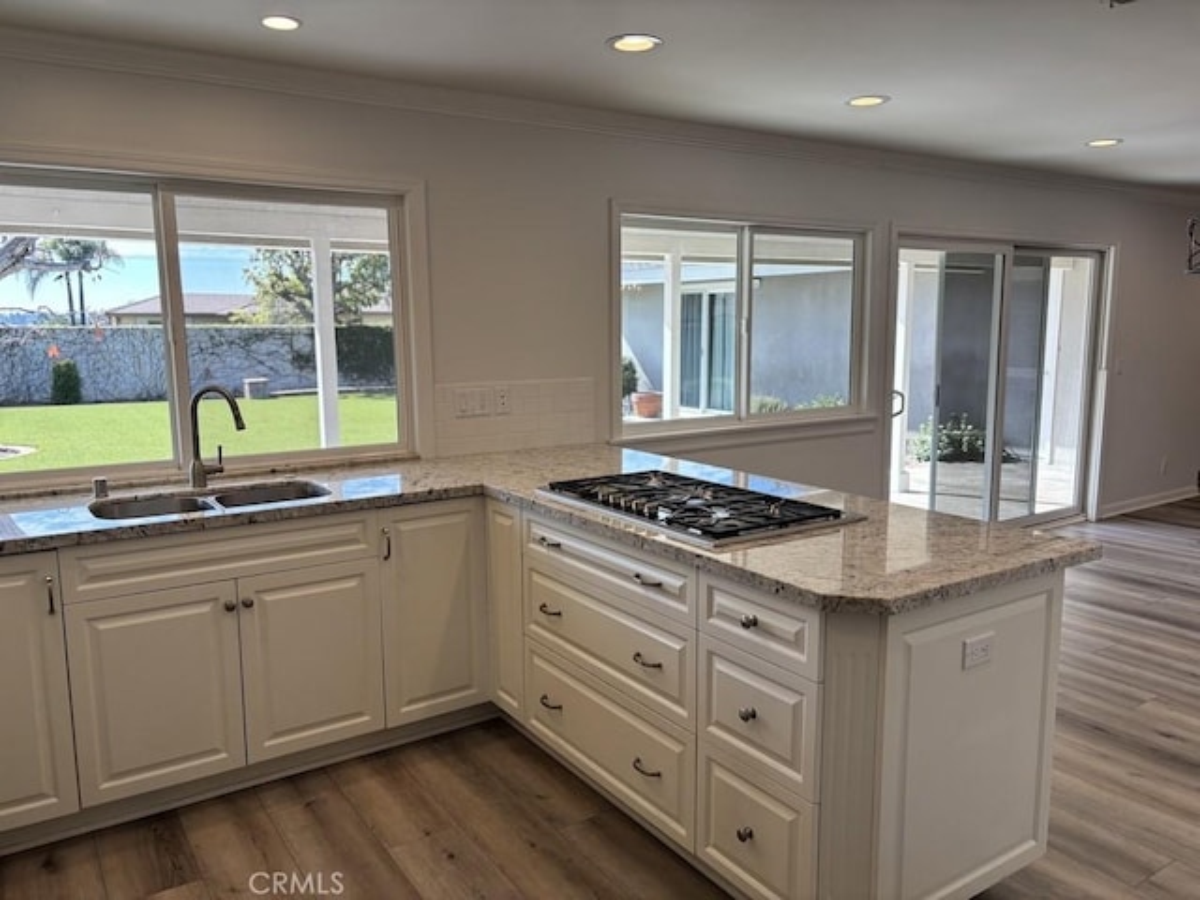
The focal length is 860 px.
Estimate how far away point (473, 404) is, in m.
3.566
